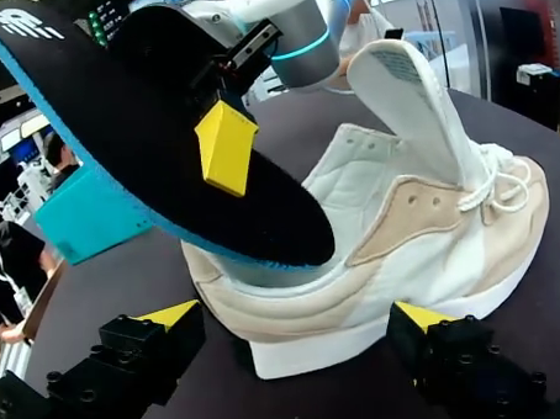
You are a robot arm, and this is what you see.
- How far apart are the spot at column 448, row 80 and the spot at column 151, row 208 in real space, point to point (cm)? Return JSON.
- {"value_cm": 206.3}
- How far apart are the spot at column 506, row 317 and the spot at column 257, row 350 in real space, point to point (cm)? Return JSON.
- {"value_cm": 17.6}
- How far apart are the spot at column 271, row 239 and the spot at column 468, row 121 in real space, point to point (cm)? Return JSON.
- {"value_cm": 42.4}
